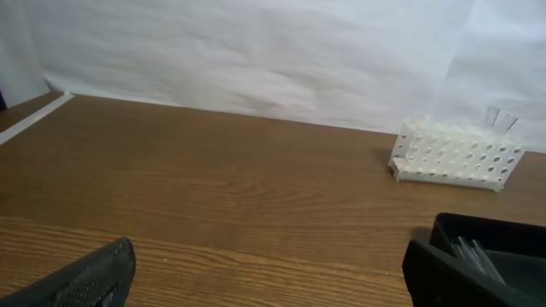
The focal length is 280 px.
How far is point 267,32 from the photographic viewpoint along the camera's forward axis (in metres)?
0.552

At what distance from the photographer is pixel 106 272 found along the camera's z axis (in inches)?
3.28

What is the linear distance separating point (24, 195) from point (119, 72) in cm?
36.5

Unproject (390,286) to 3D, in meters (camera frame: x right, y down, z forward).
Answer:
(0.129, 0.138, 0.286)

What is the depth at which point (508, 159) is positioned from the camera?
1.434ft

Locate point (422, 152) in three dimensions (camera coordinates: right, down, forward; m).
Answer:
(0.254, -0.003, 0.448)

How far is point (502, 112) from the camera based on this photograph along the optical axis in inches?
22.79

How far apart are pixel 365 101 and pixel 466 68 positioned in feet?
0.654

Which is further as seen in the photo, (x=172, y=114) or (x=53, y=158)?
(x=172, y=114)

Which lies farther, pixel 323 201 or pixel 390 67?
pixel 390 67

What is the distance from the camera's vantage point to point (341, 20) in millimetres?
527

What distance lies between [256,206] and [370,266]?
157mm

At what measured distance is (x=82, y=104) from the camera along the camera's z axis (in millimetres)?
620

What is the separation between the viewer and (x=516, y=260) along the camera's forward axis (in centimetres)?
33.2

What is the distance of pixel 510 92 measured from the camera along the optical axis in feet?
1.834

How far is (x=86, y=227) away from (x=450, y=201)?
508mm

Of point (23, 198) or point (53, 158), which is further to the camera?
point (53, 158)
